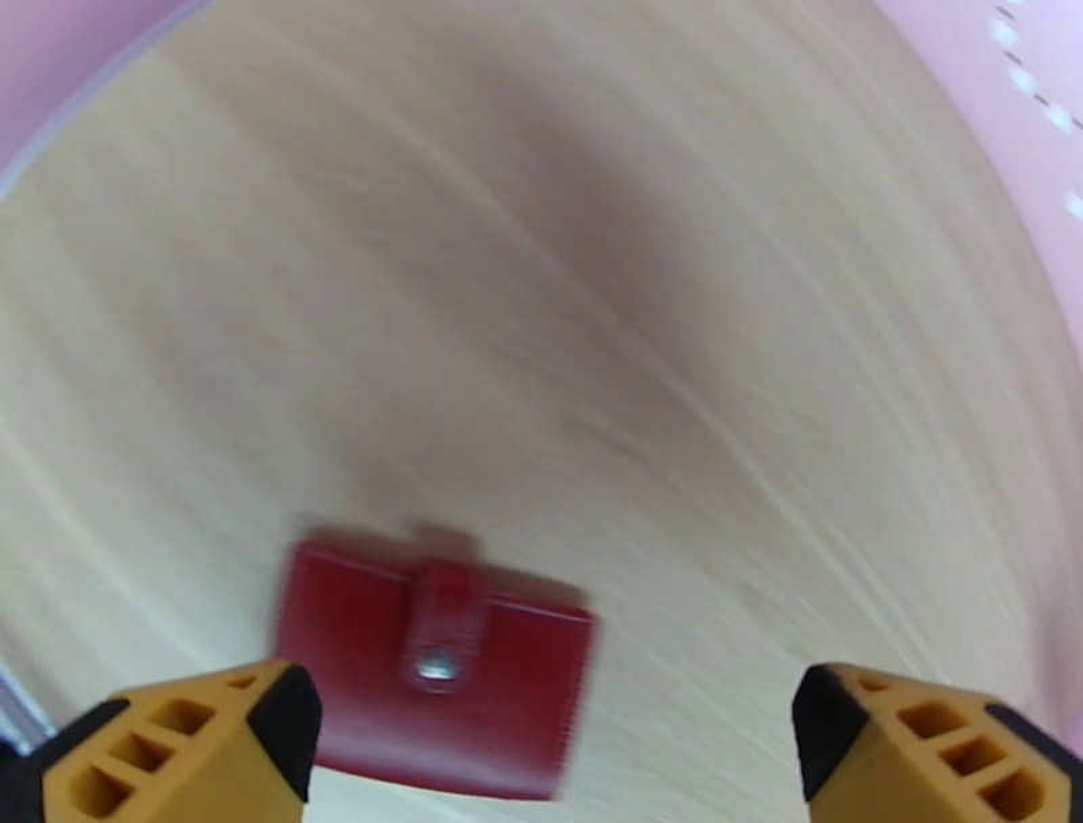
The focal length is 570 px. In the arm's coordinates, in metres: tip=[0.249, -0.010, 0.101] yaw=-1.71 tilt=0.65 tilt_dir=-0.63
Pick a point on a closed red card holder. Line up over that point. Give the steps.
Closed red card holder: pixel (435, 662)
Going straight down, the gripper lands at: (465, 605)
Error right in the image ~ -0.011 m
Error up in the image ~ -0.018 m
Image right, in the arm's axes = (cos(yaw), sin(yaw)) = (cos(-1.71), sin(-1.71)) = (-0.139, -0.990)
Image up, in the arm's axes = (-sin(yaw), cos(yaw)) = (0.990, -0.139)
Move = error right * image right + error up * image up = -0.011 * (-0.139, -0.990) + (-0.018) * (0.990, -0.139) = (-0.016, 0.013) m
New position = tip + move = (0.249, -0.010) + (-0.016, 0.013) = (0.233, 0.003) m
Distance to move = sqrt((-0.016)**2 + 0.013**2) = 0.021 m
Lined up already (within 0.02 m)? 0.021 >= 0.02, so no
